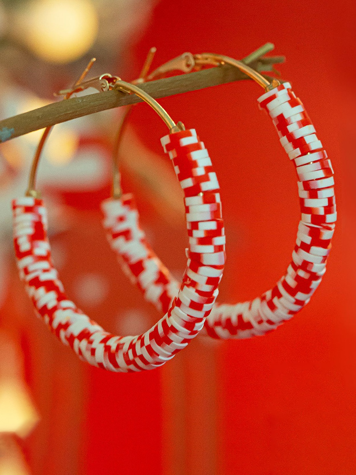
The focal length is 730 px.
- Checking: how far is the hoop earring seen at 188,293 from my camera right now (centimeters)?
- Estimated at 12.0 cm.
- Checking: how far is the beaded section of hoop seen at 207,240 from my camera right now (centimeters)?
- Estimated at 11.8 cm.
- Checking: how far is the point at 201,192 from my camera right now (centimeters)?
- Estimated at 11.7 cm.
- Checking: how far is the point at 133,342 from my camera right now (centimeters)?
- Estimated at 12.8 cm.
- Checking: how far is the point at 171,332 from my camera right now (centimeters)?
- Estimated at 12.2 cm.
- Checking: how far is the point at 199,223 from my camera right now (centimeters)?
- Estimated at 11.7 cm.
